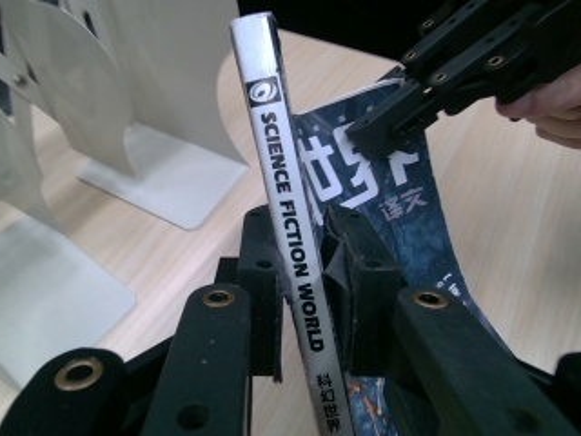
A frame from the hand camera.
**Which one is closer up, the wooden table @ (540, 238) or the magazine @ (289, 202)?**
the magazine

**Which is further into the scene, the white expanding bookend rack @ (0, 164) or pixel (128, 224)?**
pixel (128, 224)

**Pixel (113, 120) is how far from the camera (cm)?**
27.1 centimeters

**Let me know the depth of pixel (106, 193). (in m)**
0.330 meters

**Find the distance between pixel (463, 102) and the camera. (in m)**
0.180 meters

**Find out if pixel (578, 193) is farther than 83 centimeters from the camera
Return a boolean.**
false

